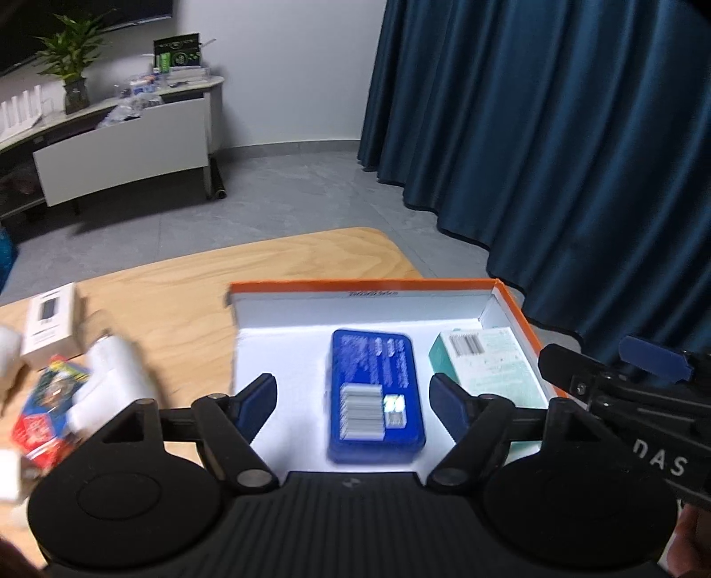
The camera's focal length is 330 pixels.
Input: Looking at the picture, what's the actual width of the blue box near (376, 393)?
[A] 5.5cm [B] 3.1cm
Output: A
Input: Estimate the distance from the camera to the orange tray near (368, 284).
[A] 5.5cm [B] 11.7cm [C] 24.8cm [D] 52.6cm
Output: C
